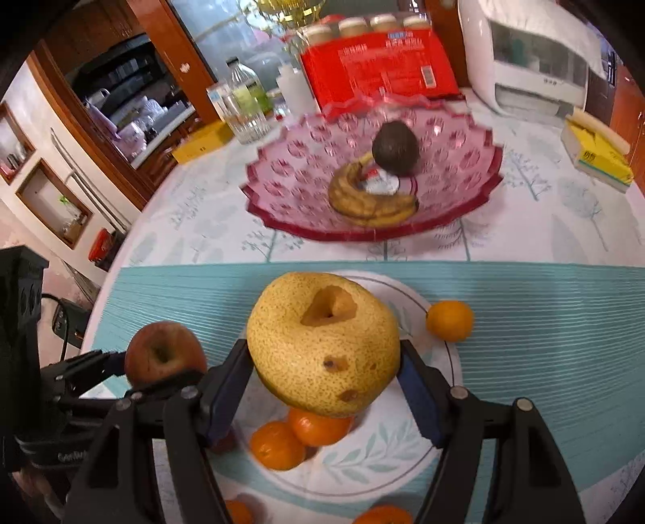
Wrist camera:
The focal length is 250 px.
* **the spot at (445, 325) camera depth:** 6.2 inches
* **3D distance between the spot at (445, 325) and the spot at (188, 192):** 20.3 inches
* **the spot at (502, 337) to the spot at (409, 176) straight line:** 8.1 inches
